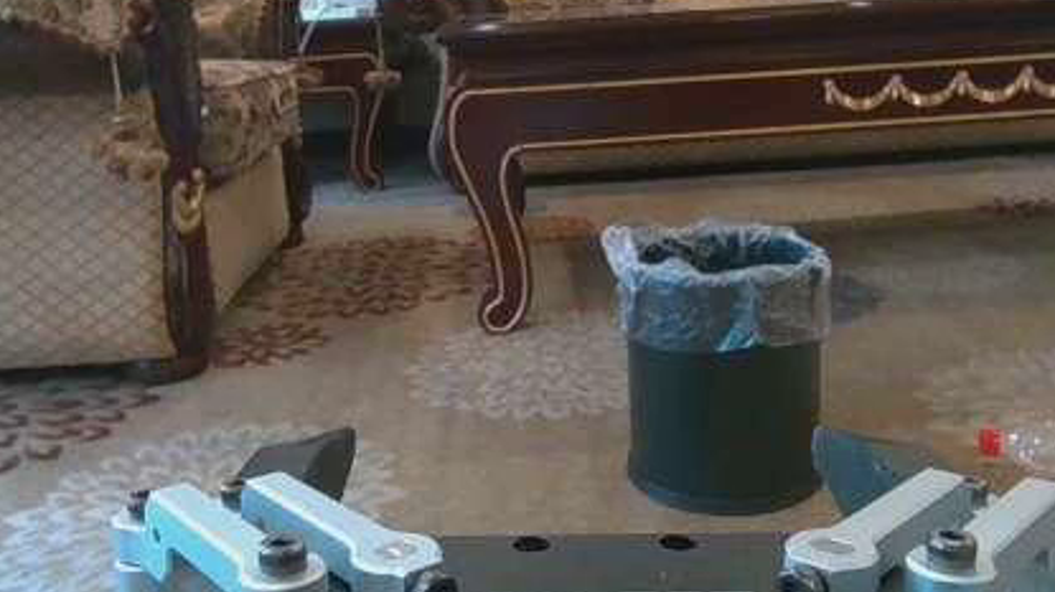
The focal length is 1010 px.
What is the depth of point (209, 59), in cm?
210.4
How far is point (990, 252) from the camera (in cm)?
196.5
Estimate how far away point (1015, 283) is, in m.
1.779
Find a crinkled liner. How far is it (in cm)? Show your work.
Location: (710, 288)
Edge pixels: (619, 287), (827, 287)
Span in pixels = 827 - 619 = 208 px
Real span ≈ 21.9 cm
Depth = focal length · real span / span in pixels = 1010 · 21.9 / 208 = 106.3 cm
